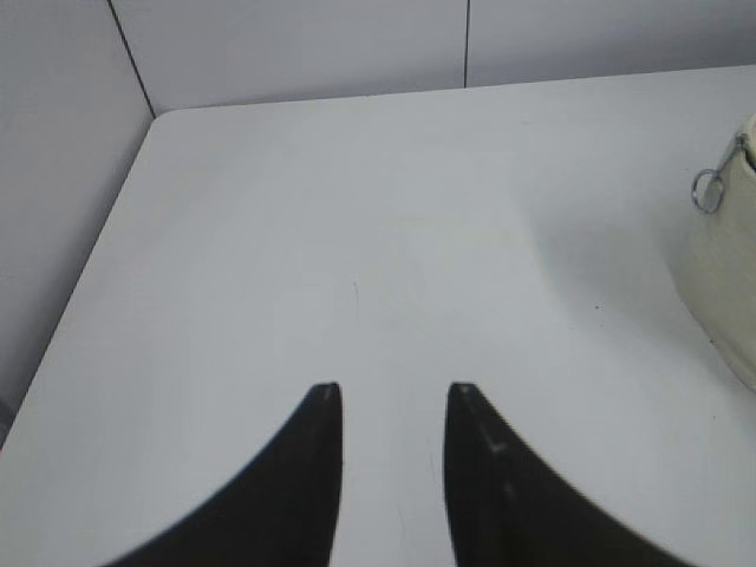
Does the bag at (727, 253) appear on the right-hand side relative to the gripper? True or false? True
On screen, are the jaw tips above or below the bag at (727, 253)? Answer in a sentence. The jaw tips appear below the bag at (727, 253) in the photo.
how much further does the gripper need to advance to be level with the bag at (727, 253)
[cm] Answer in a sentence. Only counting the approach direction, the bag at (727, 253) is forward of the fingertip plane by 26.2 centimetres.
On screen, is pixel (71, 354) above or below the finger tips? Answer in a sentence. In the image, pixel (71, 354) is above the finger tips.
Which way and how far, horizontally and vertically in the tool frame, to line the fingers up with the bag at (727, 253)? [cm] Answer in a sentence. In the gripper's own frame, pointing the fingers straight at the bag at (727, 253) calls for a shift of 22.3 centimetres right and 5.5 centimetres down.
